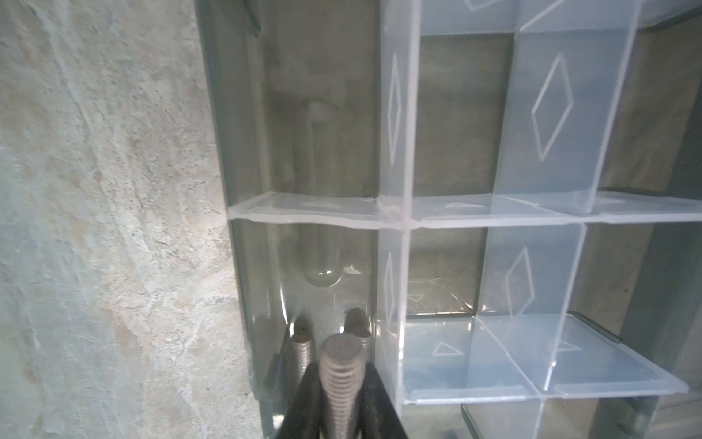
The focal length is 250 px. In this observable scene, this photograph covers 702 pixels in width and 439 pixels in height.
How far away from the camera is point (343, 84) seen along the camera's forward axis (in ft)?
0.409

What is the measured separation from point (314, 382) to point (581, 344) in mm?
151

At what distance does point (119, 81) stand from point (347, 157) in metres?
0.120

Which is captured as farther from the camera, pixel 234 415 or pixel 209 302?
pixel 234 415

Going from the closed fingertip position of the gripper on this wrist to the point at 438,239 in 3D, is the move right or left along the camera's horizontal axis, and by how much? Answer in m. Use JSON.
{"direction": "right", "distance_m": 0.057}

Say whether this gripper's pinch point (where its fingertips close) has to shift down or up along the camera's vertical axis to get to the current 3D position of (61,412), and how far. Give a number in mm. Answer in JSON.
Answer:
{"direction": "down", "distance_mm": 70}

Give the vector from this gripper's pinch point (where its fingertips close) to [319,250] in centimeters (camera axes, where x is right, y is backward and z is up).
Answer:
(-1.3, -5.3, 3.9)

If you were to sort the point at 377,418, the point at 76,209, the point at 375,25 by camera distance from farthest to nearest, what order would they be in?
the point at 76,209
the point at 375,25
the point at 377,418

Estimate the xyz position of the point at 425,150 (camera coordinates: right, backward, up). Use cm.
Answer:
(4.5, -13.3, 4.0)

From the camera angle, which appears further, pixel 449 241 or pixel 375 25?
pixel 449 241

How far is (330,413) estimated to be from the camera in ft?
0.235

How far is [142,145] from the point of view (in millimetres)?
131

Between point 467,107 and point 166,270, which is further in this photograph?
point 166,270

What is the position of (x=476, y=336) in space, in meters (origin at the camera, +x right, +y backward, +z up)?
(0.077, -0.142, -0.058)

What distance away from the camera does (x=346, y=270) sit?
0.494ft

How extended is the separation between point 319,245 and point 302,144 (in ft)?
0.177

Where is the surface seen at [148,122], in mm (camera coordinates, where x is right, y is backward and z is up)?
(-101, -128, 52)

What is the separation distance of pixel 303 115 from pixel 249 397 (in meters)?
0.180

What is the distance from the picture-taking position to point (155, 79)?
0.405ft

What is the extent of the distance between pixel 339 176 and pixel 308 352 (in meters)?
0.100

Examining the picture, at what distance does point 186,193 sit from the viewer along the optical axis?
138 millimetres

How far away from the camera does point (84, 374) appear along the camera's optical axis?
16.7cm

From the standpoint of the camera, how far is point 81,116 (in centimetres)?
12.6

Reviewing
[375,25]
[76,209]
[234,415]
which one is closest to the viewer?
[375,25]

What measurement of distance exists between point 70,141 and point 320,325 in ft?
0.547

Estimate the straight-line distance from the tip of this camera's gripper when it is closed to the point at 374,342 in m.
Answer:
0.073

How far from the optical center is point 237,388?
0.173m
